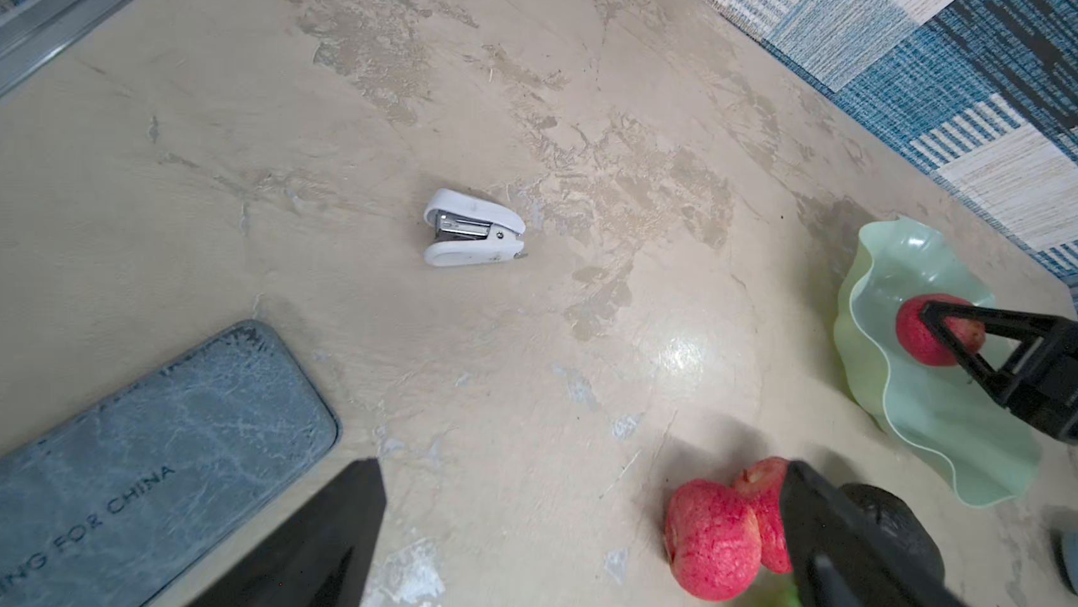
Sanity check: how long is the white stapler really?
Options: 2.2 inches | 1.3 inches
2.2 inches
Edge to edge, how wide is the red apple at [713, 545]?
Options: 1.0 inches | 0.5 inches | 2.0 inches | 0.2 inches
2.0 inches
Let me know whether the white stapler exceeds 3 inches in width.
Options: No | Yes
No
